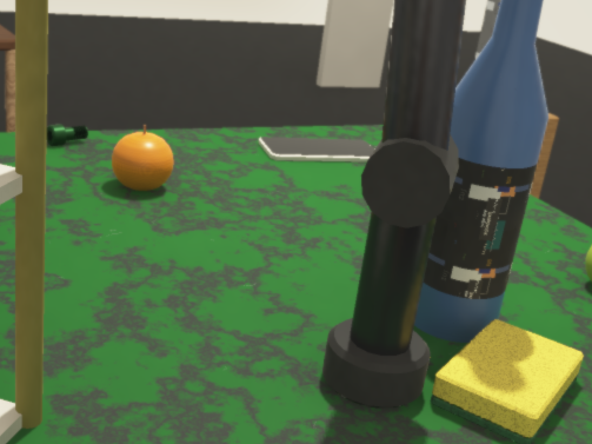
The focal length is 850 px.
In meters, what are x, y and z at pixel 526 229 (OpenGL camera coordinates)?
(0.256, -0.008, -0.942)

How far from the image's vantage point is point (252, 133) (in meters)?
1.143

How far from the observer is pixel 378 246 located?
55.8cm

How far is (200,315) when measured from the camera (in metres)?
0.673

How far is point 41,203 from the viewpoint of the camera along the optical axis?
1.526 feet

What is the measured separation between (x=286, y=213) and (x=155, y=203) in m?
0.136

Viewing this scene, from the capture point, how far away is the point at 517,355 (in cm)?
62.8

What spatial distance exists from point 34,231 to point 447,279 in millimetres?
334

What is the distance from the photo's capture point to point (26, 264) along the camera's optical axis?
474mm

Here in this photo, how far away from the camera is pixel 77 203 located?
848mm

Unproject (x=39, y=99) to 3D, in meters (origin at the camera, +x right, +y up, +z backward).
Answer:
(-0.134, 0.064, -0.441)

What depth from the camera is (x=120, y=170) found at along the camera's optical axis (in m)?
0.874

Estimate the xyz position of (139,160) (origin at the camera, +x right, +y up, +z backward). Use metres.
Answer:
(-0.160, 0.063, -0.865)

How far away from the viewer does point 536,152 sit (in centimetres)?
63.8

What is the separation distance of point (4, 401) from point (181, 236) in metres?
0.309
